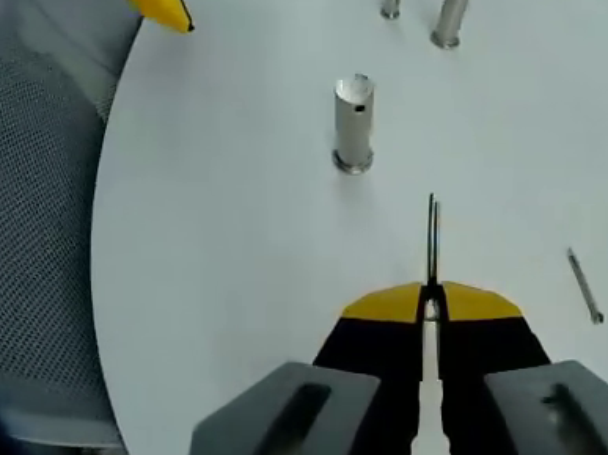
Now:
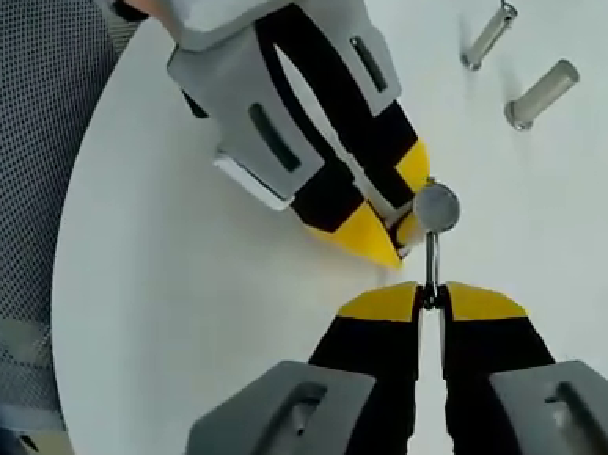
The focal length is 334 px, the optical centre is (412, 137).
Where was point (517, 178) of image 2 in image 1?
[457, 85]
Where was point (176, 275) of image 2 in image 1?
[190, 239]
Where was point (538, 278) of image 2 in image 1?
[505, 158]
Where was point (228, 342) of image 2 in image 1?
[241, 280]
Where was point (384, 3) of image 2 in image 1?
out of view
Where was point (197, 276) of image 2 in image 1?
[207, 234]
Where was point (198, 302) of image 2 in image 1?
[211, 254]
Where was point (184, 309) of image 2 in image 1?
[201, 265]
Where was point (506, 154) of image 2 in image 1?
[441, 70]
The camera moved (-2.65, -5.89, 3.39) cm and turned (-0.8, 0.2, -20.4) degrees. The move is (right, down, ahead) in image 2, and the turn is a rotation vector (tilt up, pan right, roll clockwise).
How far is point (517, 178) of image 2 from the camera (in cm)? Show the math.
Match in image 1: (457, 85)
Lens distortion: small
Without the rotation = (457, 85) rotated by (0.8, -0.2, 20.4) degrees = (472, 99)
Parallax in y = 99 - 178 = -79 px
Pixels from centre = 99 - 137 = -38 px
Depth = (focal length * move down - pixels from centre * move ahead) / parallax = (334 * (-5.89) - (-38) * 3.39) / (-79) = (-1967.26 - (-128.82)) / (-79) = -1838.44 / (-79) = 23.3 cm
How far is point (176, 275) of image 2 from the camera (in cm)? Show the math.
Match in image 1: (190, 239)
Lens distortion: too large to triangulate
Depth: about 12.2 cm
